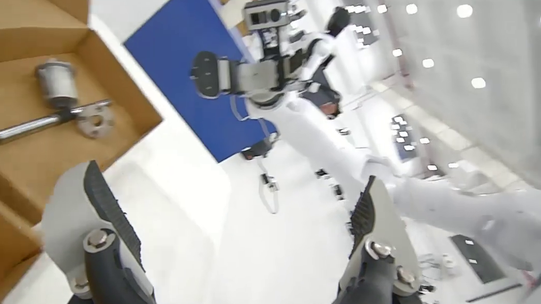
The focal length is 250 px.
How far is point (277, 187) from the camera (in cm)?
331.7
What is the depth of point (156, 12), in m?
0.824
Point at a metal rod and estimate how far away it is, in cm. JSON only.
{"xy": [42, 123], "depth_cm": 33.5}
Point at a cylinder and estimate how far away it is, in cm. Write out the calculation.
Location: (56, 76)
Opposite edges: (53, 60), (59, 108)
Apparent size = √((59 - 53)² + (108 - 60)²) = 48 px
Physical size ≈ 7.1 cm
Distance from the camera = focal length · physical size / apparent size = 250 · 7.1 / 48 = 37.0 cm
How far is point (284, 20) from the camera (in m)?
0.353
